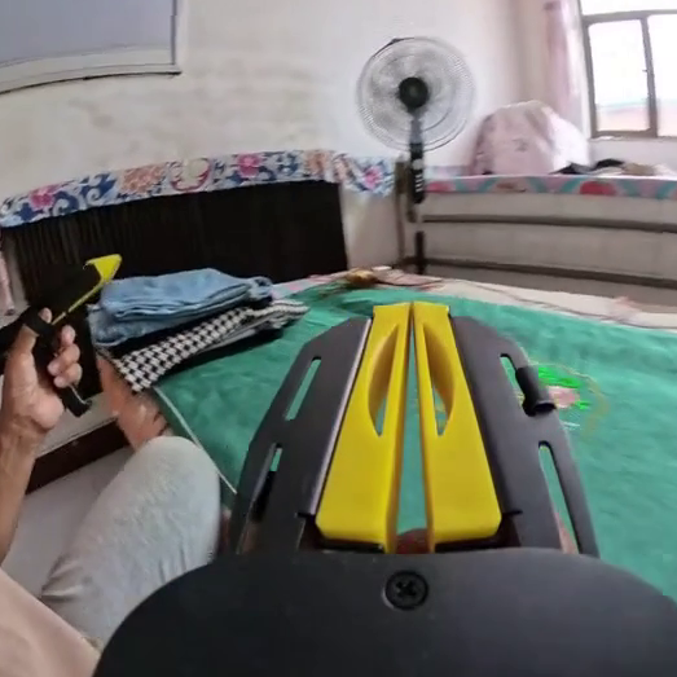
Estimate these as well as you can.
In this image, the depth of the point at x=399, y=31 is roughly 173.3 cm.
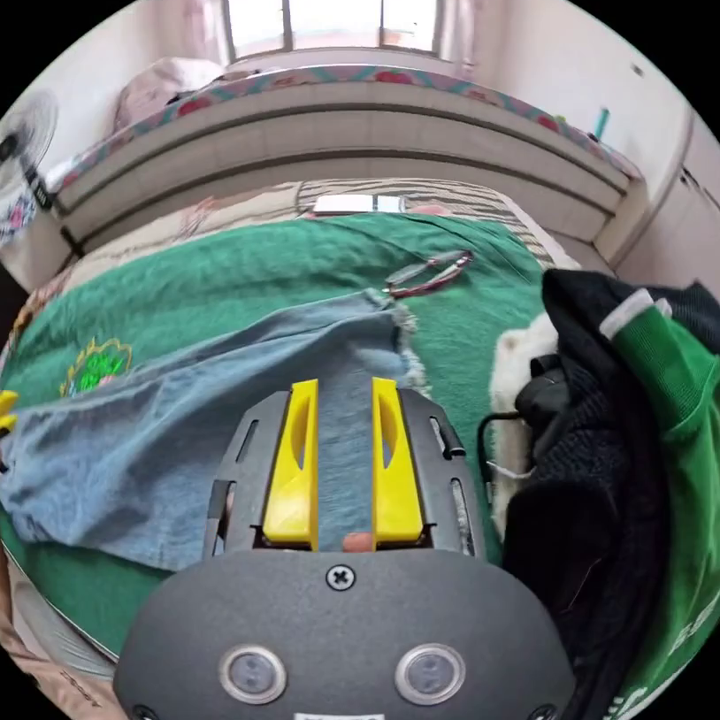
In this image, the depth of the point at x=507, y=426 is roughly 23.7 cm.
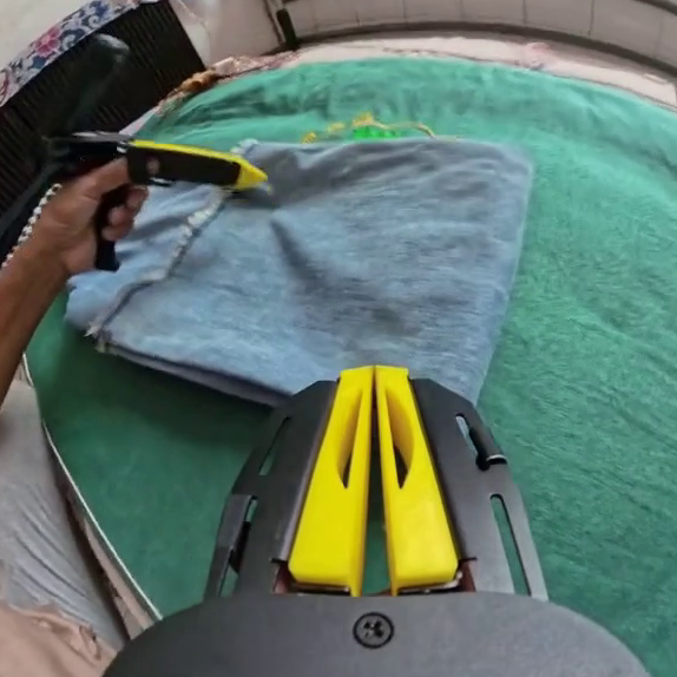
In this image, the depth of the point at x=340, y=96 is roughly 47.8 cm.
